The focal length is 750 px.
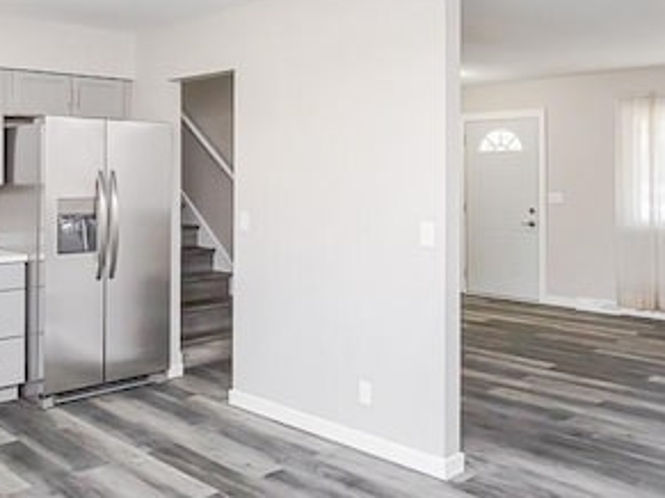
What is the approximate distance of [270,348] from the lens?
444cm

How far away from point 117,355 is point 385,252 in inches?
83.5

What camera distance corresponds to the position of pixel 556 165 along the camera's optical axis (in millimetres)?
7941

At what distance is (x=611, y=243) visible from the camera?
299 inches

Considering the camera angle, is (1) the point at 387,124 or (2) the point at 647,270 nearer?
(1) the point at 387,124

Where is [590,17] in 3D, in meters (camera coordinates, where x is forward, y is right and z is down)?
(4.89, 1.69, -1.52)

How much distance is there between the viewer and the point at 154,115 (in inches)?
207

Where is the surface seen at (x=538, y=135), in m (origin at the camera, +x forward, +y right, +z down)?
(8.06, 2.21, -1.23)

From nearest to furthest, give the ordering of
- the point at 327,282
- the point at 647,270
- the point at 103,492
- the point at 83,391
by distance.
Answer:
the point at 103,492 < the point at 327,282 < the point at 83,391 < the point at 647,270

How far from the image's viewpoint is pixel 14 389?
4702 mm

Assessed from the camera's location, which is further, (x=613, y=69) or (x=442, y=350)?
(x=613, y=69)

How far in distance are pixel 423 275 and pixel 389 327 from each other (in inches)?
14.2

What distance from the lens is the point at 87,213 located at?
15.4ft

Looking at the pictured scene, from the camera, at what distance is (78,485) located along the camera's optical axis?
343 cm

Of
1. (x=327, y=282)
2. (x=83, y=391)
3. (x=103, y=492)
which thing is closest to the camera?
(x=103, y=492)

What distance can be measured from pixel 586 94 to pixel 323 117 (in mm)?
4573

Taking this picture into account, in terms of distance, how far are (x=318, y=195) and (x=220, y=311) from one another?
2370mm

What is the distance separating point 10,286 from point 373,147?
2457mm

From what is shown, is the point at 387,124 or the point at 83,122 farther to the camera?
the point at 83,122

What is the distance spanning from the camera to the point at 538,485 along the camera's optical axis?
11.4 ft

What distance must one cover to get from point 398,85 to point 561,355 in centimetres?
320

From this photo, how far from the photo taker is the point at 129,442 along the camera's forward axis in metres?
3.98

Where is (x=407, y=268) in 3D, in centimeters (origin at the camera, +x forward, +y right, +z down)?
(367, 37, 9)
